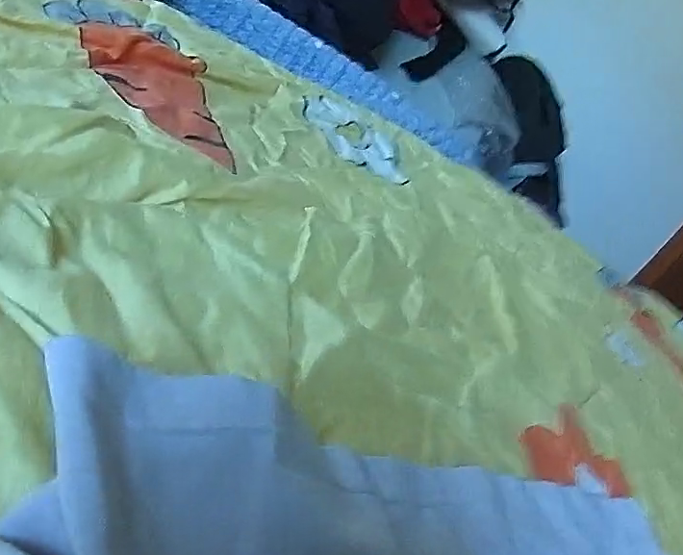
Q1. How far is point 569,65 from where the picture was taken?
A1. I'd estimate 194.0 cm.

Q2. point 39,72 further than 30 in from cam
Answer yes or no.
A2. no

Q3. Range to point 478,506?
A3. Around 26.0 cm.

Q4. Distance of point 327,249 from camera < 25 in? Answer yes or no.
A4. yes

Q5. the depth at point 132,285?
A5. I'd say 22.9 cm.

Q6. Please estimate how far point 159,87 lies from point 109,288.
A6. About 19.7 cm apart.

